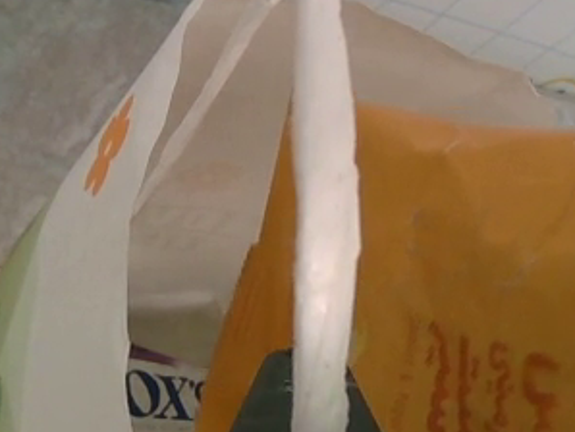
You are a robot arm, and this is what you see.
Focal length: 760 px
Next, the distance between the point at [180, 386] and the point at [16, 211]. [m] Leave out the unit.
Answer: 0.145
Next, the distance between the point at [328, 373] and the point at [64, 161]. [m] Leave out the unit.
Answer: 0.384
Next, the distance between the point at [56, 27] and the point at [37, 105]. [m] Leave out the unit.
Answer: 0.063
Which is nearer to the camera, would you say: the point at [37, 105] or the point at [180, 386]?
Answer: point at [180, 386]
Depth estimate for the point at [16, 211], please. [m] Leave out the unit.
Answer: 0.414
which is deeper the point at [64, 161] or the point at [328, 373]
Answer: point at [64, 161]
